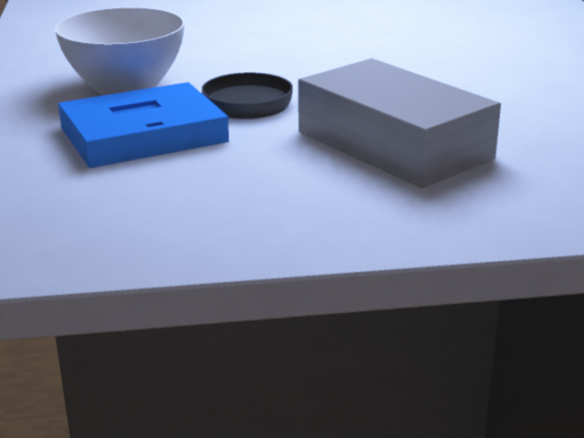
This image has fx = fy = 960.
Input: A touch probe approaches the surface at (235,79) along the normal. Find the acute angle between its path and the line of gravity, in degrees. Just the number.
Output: 81
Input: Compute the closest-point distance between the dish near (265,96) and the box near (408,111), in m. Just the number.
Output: 0.040
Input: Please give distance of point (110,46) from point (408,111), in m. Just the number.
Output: 0.272
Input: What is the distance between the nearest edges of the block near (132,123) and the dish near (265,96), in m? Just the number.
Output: 0.007
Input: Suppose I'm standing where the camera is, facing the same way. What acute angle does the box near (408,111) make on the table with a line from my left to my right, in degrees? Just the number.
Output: 51
